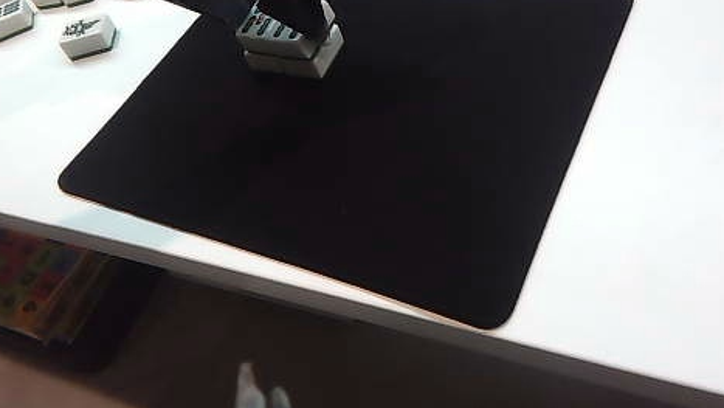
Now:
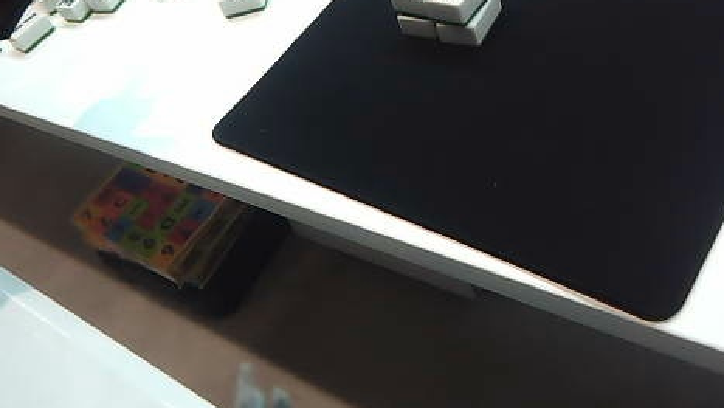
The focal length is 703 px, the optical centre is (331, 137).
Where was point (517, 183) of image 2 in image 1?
[362, 210]
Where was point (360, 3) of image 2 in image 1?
[209, 40]
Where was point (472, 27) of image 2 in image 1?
[314, 62]
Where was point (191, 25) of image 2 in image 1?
[33, 70]
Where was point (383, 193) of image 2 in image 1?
[236, 230]
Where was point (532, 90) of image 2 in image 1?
[373, 119]
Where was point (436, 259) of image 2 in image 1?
[290, 292]
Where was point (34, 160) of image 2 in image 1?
out of view
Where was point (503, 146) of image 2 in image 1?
[348, 175]
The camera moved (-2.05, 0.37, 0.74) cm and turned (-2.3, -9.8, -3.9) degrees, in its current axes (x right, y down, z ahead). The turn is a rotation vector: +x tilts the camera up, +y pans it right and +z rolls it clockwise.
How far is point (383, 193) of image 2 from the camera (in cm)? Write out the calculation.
Same point in image 1: (236, 230)
Lens distortion: small
Without the rotation = (236, 230) rotated by (2.3, 9.8, 3.9) degrees = (352, 198)
Disparity in x = 352 - 383 = -31 px
Pixels from centre = 352 - 331 = 21 px
Depth = (focal length × move right - pixels from centre × move ahead) / disparity = (703 × (-2.05) - 21 × 0.74) / (-31) = (-1441.15 - 15.54) / (-31) = -1456.69 / (-31) = 47.0 cm
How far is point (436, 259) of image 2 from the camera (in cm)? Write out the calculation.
Same point in image 1: (290, 292)
Lens distortion: small
Without the rotation = (290, 292) rotated by (2.3, 9.8, 3.9) degrees = (401, 264)
Disparity in x = 401 - 436 = -35 px
Pixels from centre = 401 - 331 = 70 px
Depth = (focal length × move right - pixels from centre × move ahead) / disparity = (703 × (-2.05) - 70 × 0.74) / (-35) = (-1441.15 - 51.8) / (-35) = -1492.95 / (-35) = 42.7 cm
